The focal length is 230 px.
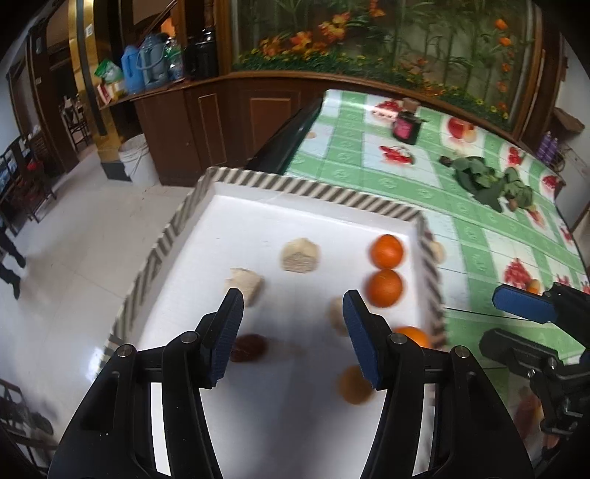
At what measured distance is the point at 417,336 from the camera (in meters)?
0.129

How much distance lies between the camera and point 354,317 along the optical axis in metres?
0.096

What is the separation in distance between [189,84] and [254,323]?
4.220ft

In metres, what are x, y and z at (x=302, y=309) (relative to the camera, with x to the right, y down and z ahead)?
(0.008, 0.052, 0.168)

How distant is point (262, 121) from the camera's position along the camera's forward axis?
1.173m

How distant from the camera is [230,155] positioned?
4.570ft

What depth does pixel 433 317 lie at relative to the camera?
0.478 feet

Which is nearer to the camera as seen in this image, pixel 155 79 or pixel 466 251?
pixel 466 251

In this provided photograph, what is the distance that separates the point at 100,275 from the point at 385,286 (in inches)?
56.77

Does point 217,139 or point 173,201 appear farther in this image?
point 173,201

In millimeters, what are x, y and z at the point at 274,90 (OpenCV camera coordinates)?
(-97, -796, 1014)

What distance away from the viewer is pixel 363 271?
0.632ft

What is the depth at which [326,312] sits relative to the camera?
16.7cm

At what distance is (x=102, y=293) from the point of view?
35.05 inches

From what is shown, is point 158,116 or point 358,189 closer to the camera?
point 358,189

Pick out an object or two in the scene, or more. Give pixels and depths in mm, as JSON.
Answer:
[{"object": "white bucket", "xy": [135, 158], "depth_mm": 1260}, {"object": "dark jar", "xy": [405, 127], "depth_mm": 362}, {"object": "dark red fruit", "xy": [249, 346], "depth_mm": 134}, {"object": "brownish round fruit", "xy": [353, 385], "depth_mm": 117}, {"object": "white tray", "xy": [313, 192], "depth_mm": 214}]

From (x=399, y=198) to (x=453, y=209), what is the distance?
90 mm

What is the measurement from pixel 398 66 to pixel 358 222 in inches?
46.97
